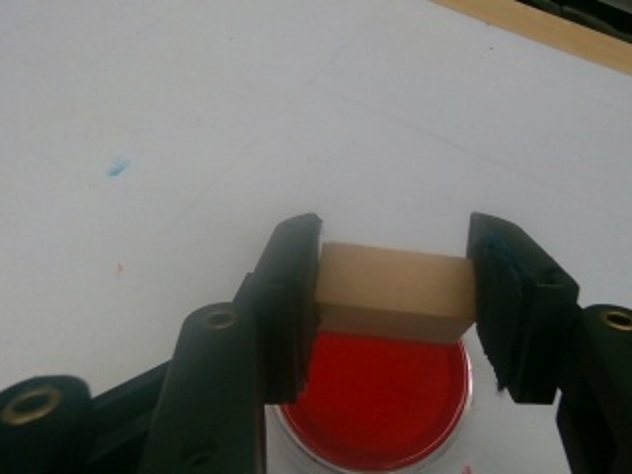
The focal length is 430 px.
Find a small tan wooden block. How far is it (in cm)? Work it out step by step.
Position in the image: (395, 289)
Endpoints: (391, 336), (400, 252)
Apparent size = √((400 − 391)² + (336 − 252)²) = 84 px
Actual size ≈ 1.9 cm
Distance = focal length × actual size / apparent size = 430 × 1.9 / 84 = 9.7 cm
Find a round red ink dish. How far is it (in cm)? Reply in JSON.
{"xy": [376, 401], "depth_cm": 15.7}
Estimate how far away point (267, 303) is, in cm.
7.3
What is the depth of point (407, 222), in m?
0.224
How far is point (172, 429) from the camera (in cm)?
5.0
